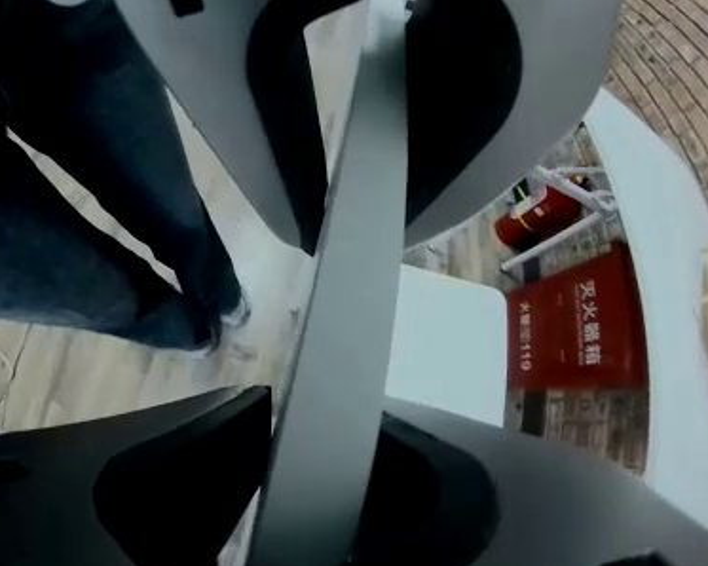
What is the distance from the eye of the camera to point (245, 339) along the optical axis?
80.8 cm

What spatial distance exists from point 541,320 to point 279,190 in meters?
1.00

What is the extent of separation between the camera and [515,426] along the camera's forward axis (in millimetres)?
988

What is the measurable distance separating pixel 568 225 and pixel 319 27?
1.69 meters

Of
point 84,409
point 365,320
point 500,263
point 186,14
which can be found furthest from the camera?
point 500,263

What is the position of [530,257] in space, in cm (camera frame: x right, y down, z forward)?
(66.4, -8.4, 103.2)

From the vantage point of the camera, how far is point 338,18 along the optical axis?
1450 mm

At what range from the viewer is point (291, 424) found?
0.06m

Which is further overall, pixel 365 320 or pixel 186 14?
pixel 365 320

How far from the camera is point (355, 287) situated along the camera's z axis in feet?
0.24

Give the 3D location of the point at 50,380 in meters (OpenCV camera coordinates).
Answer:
(-0.922, 0.344, 0.590)

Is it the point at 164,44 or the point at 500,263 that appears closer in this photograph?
the point at 164,44

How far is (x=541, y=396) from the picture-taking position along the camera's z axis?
961mm

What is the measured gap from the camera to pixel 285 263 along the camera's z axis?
901 mm

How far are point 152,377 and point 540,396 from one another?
4.214 ft

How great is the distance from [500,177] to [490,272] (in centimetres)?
116.6

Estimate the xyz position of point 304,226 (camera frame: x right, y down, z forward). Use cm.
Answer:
(-1.5, -1.7, 8.6)

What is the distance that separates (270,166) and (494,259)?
123.9 centimetres

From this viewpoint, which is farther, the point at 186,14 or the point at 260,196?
the point at 260,196

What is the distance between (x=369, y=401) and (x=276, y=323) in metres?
0.82

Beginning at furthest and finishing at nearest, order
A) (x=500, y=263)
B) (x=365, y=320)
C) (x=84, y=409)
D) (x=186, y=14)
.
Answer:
(x=500, y=263), (x=84, y=409), (x=365, y=320), (x=186, y=14)

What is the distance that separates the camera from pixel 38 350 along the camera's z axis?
0.59 metres

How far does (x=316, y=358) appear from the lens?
0.07 meters
